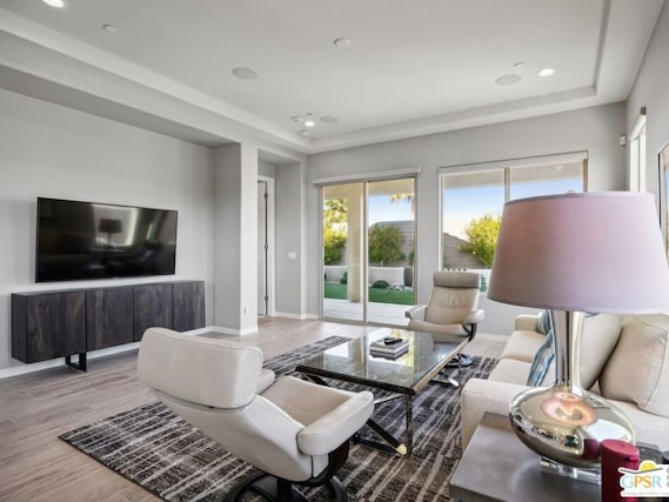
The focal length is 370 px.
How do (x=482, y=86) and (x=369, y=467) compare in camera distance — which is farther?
(x=482, y=86)

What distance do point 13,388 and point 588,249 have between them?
4440 mm

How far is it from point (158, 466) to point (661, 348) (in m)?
2.48

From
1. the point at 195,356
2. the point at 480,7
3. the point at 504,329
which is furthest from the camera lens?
the point at 504,329

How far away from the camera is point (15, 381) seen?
3579 mm

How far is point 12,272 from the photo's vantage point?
374 cm

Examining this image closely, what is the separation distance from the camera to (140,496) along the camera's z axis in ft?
6.21

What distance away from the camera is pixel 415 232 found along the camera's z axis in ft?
18.1

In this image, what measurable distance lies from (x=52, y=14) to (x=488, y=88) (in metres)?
4.10

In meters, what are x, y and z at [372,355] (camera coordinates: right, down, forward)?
(0.29, 0.79, 2.79)

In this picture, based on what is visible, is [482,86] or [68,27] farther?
[482,86]

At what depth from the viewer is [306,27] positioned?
3044 mm

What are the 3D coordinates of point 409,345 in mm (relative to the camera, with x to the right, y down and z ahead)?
(628, 780, 3051)

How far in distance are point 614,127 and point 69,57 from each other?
18.5ft

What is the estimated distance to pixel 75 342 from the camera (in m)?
3.72

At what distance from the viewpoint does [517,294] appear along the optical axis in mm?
972

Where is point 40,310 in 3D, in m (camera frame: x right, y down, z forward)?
(-2.68, 0.55, 3.51)

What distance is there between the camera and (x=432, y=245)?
5.35m

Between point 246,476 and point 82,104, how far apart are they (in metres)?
3.96

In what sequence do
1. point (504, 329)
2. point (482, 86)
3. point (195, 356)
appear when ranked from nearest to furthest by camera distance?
point (195, 356)
point (482, 86)
point (504, 329)

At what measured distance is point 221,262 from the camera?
18.4 feet

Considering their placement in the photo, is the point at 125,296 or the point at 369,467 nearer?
the point at 369,467

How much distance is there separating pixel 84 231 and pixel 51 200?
41cm
